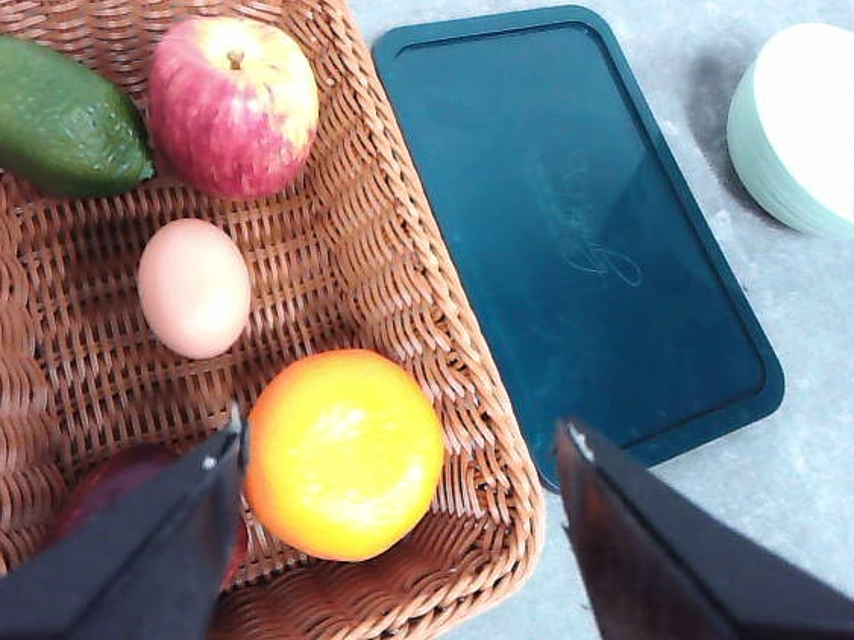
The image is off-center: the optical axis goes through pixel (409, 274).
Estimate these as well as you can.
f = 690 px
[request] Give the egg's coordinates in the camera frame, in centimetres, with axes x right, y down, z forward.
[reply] (-8.6, -0.1, 27.3)
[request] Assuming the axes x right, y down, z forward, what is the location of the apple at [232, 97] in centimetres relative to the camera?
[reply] (-6.9, -6.9, 26.9)
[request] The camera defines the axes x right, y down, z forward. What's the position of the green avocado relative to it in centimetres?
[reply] (-14.8, -6.6, 26.5)
